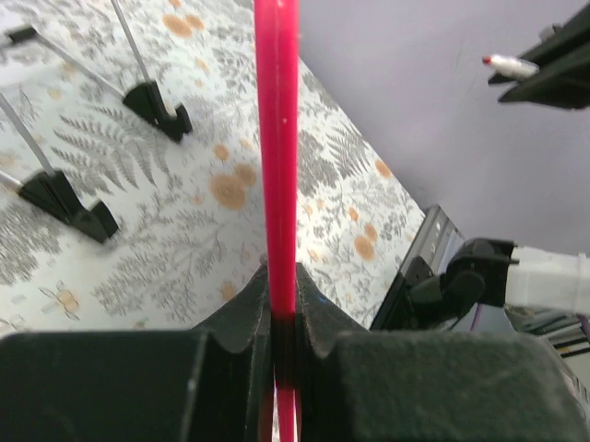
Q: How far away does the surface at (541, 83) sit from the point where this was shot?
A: 24.8 cm
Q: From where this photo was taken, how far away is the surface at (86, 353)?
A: 3.2 cm
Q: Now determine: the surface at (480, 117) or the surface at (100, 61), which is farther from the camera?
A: The surface at (480, 117)
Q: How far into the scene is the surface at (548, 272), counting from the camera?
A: 38.1 cm
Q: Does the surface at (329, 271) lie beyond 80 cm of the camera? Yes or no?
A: No
